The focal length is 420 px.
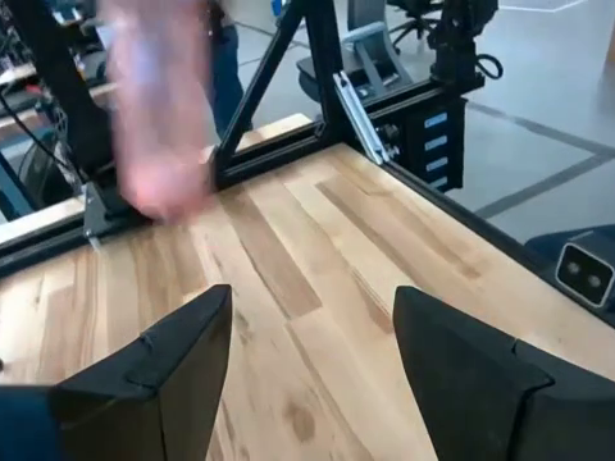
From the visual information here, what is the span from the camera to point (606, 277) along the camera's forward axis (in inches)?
12.96

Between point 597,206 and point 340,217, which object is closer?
point 340,217

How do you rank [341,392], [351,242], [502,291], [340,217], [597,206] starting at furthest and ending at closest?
1. [597,206]
2. [340,217]
3. [351,242]
4. [502,291]
5. [341,392]

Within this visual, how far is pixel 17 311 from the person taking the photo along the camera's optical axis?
0.51 meters

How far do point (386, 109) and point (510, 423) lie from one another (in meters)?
0.70

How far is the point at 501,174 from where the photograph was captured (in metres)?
2.12

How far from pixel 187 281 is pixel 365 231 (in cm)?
22.2

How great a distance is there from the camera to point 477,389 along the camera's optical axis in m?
0.07

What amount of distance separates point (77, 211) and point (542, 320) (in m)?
0.67

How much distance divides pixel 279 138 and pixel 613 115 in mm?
2436

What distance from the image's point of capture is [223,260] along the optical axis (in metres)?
0.51

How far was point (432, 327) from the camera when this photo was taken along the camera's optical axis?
0.287ft

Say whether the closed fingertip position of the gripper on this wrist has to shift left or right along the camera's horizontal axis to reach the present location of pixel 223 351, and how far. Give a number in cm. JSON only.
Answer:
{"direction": "left", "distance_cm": 2.3}

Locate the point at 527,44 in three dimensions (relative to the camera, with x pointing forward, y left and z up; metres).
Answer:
(3.510, -1.801, 1.535)

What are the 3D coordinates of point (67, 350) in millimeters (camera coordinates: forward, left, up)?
(437, 264, -131)

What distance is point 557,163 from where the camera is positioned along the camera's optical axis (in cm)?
210.7

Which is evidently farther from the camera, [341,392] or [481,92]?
[481,92]

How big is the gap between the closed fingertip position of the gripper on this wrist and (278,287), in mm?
348

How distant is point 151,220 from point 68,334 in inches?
8.57

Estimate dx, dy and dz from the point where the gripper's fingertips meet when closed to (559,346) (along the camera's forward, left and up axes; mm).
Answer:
(227, -195, -72)

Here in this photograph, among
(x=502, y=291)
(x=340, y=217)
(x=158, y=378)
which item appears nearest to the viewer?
(x=158, y=378)

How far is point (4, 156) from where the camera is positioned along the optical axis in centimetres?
148.2

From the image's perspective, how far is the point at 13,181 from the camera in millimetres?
1472

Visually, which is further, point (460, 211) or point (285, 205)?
point (285, 205)

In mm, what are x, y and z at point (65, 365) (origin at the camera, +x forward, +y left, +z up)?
(418, 254, -142)

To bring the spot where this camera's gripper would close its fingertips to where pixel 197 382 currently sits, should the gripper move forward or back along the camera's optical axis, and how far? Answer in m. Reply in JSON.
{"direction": "back", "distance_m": 0.037}

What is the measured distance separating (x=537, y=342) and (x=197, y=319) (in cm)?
34.2
